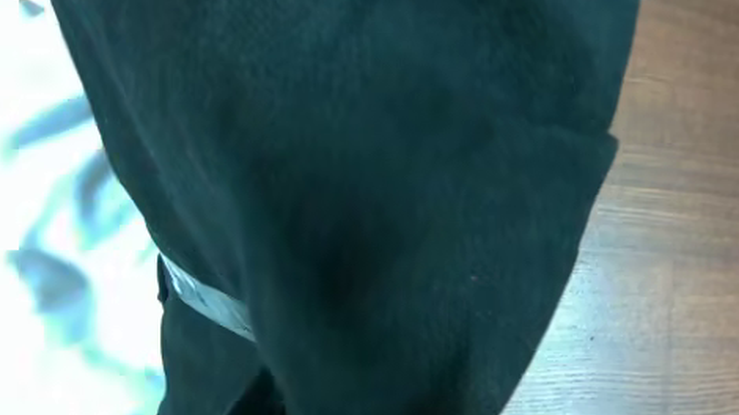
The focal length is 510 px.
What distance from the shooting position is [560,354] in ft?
0.99

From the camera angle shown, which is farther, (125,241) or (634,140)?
(634,140)

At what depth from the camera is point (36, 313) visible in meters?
0.22

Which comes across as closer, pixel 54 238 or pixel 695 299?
pixel 54 238

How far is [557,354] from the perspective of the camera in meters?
0.30

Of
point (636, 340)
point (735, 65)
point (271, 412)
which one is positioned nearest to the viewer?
point (271, 412)

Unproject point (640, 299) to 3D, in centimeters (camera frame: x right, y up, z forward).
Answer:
(16.9, -5.7, 32.0)

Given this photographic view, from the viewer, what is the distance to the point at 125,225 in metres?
0.23

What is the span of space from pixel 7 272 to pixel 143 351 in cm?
6.7

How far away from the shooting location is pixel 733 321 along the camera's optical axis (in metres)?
0.34

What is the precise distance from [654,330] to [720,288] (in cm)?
6.2

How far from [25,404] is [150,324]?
59mm

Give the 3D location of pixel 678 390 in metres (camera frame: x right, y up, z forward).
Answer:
(0.194, -0.115, 0.326)

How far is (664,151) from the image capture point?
0.33 metres

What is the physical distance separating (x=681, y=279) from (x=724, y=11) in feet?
0.63

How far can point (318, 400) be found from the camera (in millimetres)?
68

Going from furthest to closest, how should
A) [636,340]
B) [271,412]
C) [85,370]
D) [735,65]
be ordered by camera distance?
[735,65] > [636,340] > [85,370] > [271,412]

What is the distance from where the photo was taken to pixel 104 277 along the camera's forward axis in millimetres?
227

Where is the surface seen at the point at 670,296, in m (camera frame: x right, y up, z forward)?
(0.192, -0.056, 0.327)

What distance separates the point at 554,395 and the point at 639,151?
160 millimetres

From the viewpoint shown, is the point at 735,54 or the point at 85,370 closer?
the point at 85,370

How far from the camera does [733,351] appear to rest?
13.43 inches

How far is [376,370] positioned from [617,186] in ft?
0.97
